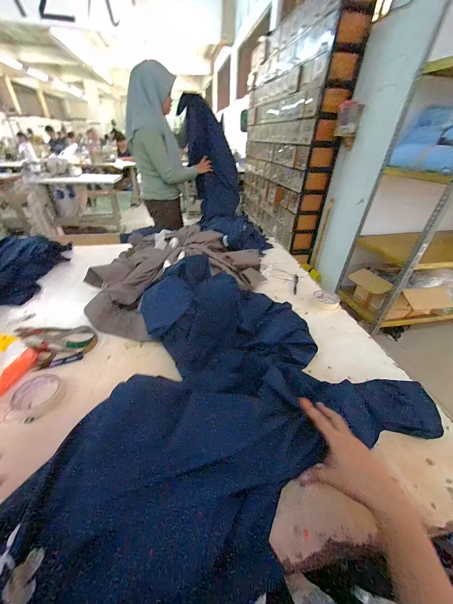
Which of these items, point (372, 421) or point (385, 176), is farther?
point (385, 176)

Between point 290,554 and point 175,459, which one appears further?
point 175,459

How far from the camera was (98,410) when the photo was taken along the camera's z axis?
1.199 ft

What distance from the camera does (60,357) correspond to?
1.843 ft

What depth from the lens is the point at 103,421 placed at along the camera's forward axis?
362 mm

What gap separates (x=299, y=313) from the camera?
28.97 inches

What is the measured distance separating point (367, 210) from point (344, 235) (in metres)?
0.26

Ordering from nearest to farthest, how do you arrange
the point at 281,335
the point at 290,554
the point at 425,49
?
the point at 290,554, the point at 281,335, the point at 425,49

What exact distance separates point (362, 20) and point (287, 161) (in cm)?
88.5

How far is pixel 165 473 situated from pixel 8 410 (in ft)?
1.13

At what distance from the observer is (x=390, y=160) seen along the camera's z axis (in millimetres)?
1498

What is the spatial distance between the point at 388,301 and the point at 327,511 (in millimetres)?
1539

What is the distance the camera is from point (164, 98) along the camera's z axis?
1353 millimetres

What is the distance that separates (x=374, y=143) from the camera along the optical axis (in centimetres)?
162.1

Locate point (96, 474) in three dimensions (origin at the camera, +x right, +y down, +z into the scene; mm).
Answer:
(-188, 252, 331)

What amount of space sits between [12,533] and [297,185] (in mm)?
2483

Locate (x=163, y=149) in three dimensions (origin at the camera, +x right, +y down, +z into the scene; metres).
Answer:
(-0.378, -0.918, 1.454)

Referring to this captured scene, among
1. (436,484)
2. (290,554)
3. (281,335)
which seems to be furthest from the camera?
(281,335)

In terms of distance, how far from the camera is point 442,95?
1240 millimetres

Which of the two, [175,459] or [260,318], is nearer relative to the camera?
[175,459]

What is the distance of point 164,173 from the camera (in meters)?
1.53

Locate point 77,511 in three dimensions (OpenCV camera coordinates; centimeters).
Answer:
(-19.8, 28.0, 30.2)

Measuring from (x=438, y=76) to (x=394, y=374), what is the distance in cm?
164.0
